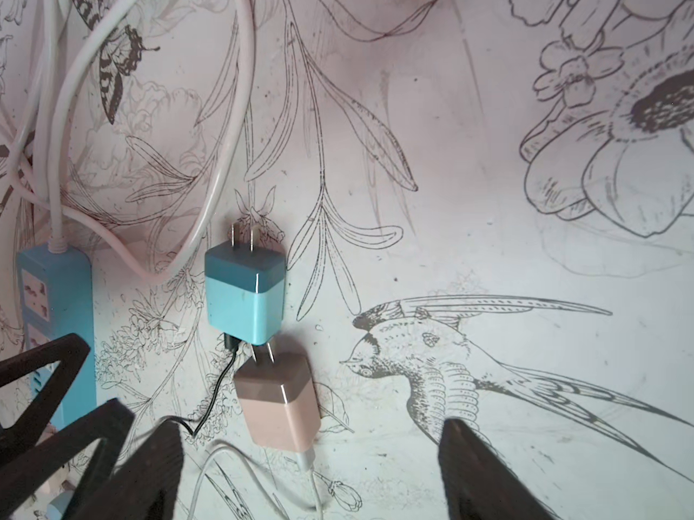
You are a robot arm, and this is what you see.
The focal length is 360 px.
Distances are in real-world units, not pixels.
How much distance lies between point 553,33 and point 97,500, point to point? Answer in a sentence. Between point 553,33 and point 97,500, the distance is 18.4 centimetres.
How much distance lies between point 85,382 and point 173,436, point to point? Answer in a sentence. Between point 85,382 and point 173,436, the distance is 30.8 centimetres.
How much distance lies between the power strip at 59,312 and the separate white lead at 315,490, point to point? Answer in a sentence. Between the power strip at 59,312 and the separate white lead at 315,490, the distance is 23.3 centimetres.
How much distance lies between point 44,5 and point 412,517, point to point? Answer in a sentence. Between point 44,5 and point 412,517, the distance is 38.4 centimetres.
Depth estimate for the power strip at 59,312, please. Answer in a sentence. From where the picture was taken, the power strip at 59,312 is about 27.1 centimetres away.
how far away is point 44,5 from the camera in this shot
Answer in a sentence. Point 44,5 is at a depth of 21.7 centimetres.
